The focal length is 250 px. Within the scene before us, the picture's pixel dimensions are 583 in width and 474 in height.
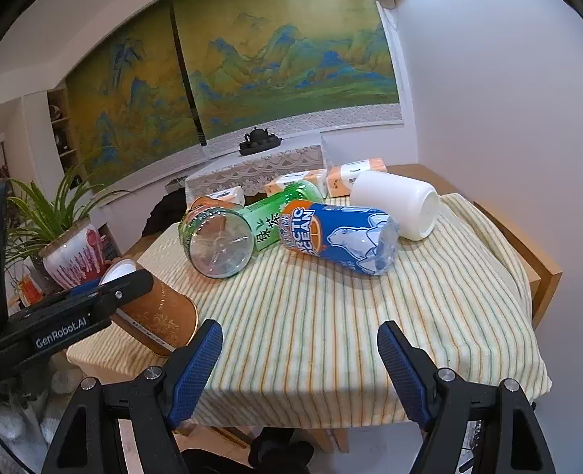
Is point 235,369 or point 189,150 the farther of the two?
point 189,150

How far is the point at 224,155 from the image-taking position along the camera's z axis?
1.780 m

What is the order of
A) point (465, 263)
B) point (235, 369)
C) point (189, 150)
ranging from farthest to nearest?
point (189, 150) → point (465, 263) → point (235, 369)

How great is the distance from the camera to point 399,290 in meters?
0.211

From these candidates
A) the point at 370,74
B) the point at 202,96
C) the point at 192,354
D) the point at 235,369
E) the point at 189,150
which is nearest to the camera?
the point at 192,354

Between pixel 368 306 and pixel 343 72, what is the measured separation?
172.0 centimetres

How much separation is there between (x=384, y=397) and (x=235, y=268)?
21.8cm

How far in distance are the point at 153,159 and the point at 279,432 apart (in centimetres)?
209.8

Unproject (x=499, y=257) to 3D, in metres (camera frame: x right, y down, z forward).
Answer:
(0.257, 0.019, 0.224)

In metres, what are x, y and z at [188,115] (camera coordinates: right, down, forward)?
(-0.788, -0.942, 1.618)

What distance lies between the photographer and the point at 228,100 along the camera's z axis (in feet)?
5.157

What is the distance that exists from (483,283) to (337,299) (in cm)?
14.9

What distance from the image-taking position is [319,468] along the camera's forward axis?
1.719 ft

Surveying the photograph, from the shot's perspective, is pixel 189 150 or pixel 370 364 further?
pixel 189 150

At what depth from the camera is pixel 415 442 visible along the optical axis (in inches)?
20.22

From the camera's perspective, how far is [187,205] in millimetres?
1233

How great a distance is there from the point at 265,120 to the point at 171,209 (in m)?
0.895

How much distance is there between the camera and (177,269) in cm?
35.1

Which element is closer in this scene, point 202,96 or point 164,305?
point 164,305

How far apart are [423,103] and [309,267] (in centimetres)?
157.8

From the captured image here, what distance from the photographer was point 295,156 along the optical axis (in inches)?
41.68

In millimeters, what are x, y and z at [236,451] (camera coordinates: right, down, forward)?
(-206, 754, 615)

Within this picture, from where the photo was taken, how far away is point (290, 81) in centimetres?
147.5
